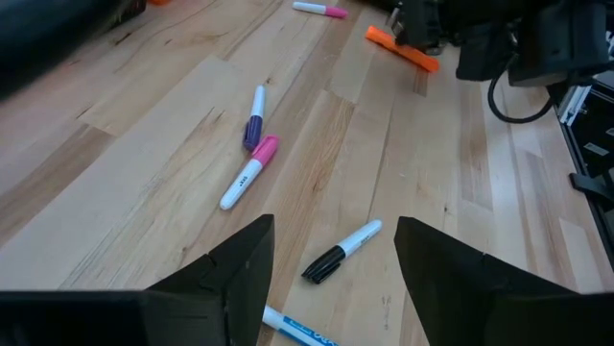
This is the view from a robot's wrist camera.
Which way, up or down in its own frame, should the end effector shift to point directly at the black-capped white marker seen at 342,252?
Down
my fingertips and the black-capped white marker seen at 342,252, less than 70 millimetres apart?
No
